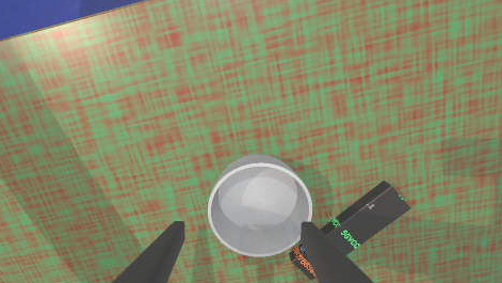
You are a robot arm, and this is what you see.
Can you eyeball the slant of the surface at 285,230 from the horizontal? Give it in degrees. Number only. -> 83
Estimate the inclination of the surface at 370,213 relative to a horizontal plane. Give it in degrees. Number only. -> 0
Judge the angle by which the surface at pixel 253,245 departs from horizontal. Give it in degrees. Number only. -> 86
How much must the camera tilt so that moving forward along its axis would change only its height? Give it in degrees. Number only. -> 14
